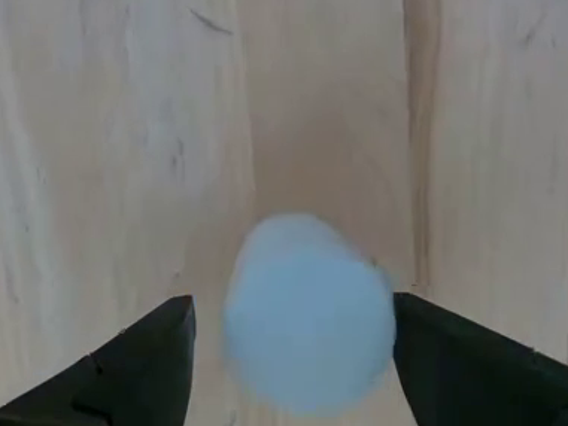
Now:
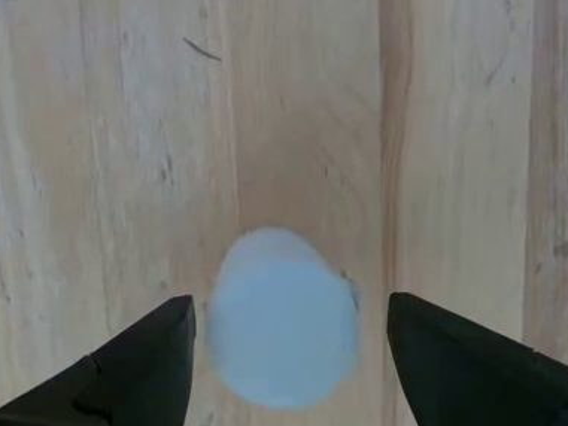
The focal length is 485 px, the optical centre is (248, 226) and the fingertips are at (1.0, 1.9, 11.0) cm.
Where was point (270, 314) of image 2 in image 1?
[295, 307]
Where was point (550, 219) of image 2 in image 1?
out of view
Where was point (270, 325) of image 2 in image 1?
[296, 319]
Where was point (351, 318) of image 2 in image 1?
[381, 311]
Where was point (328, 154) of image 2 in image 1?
[351, 132]
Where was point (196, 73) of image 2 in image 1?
[205, 49]
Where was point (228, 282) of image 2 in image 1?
[245, 274]
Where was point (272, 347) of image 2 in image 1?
[298, 344]
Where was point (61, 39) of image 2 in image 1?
[60, 18]
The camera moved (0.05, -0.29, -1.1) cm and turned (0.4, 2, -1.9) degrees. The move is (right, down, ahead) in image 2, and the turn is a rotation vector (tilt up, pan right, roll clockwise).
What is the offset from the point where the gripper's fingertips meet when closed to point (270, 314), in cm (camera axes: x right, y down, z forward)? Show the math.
In image 1: (295, 307)
Lens distortion: small
With the camera's turn undone = (295, 307) rotated by (-0.4, -2, 1.9) degrees = (275, 311)
Parallax in x = 275 − 270 = 5 px, too small to triangulate
Estimated depth ≈ 9.7 cm
Right of the camera = (x − centre x) × depth / focal length = (270 − 248) × 9.7 / 485 = 0.4 cm
Down from the camera = (y − centre y) × depth / focal length = (314 − 226) × 9.7 / 485 = 1.8 cm
From the fingertips = (right, down, depth) − fingertips = (0.4, 1.8, 9.7) − (1.0, 1.9, 11.0) = (-0.6, -0.1, -1.3) cm
Between the fingers? yes
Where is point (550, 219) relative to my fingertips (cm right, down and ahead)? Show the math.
In image 1: out of view, so can't triangulate
Estimated depth ≈ 15.6 cm
Right of the camera ≈ 9.9 cm
Down from the camera ≈ -0.2 cm
From the fingertips = (right, down, depth) − fingertips = (9.9, -0.2, 15.6) − (1.0, 1.9, 11.0) = (8.9, -2.1, 4.6) cm
Between the fingers? no
